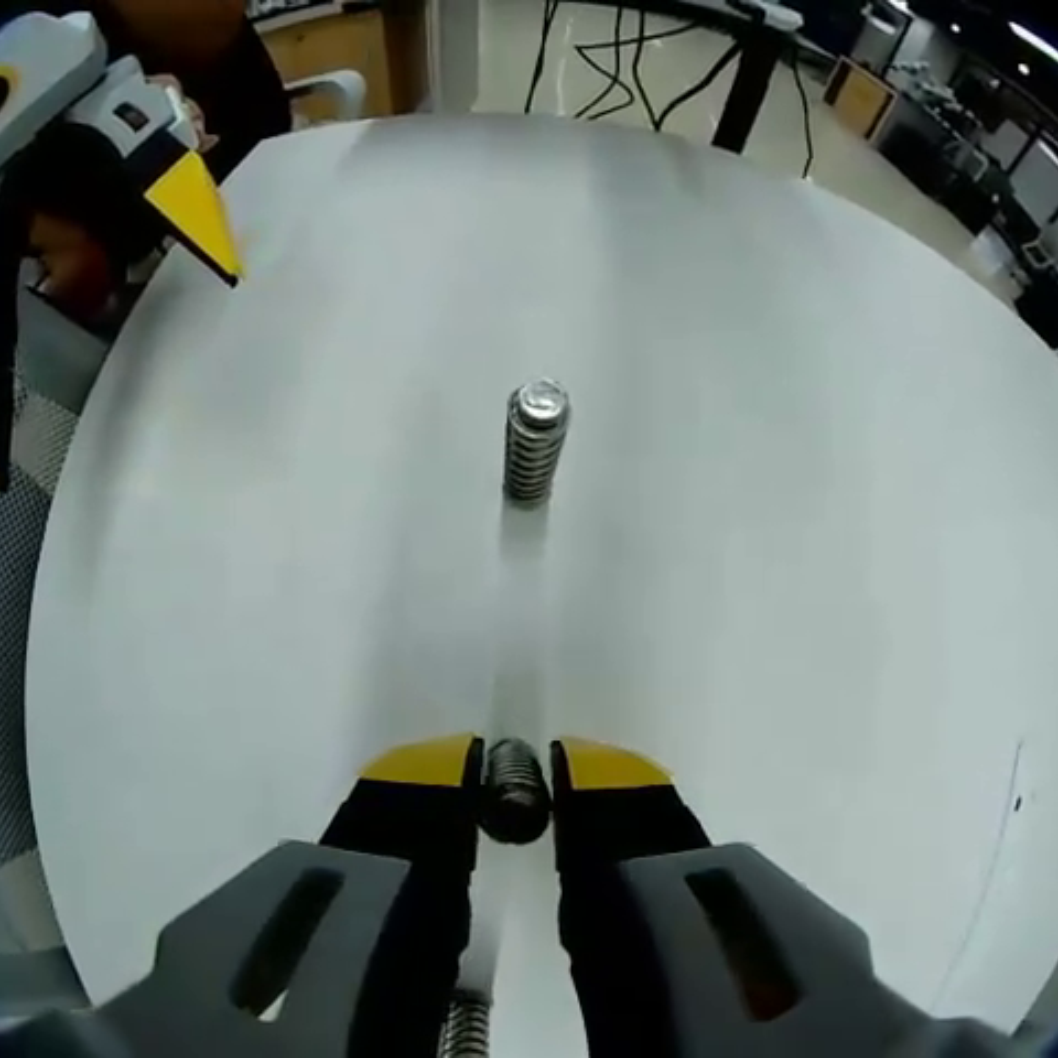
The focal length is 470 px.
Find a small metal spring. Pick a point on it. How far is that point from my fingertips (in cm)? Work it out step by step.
Where the fingertips would meet: at (521, 752), depth ≈ 12.5 cm
Small metal spring: at (536, 428), depth ≈ 11.0 cm
Ahead = object depth - fingertip depth = 11.0 - 12.5 = -1.5 cm
Right of the fingertips ≈ 0.3 cm
Down from the fingertips ≈ -8.8 cm
Straight-line distance = sqrt(ahead^2 + right^2 + down^2) = sqrt((-1.5)^2 + 0.3^2 + (-8.8)^2) = 8.9 cm
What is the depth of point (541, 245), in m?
0.20
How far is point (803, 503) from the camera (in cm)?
16.4
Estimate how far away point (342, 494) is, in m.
0.16
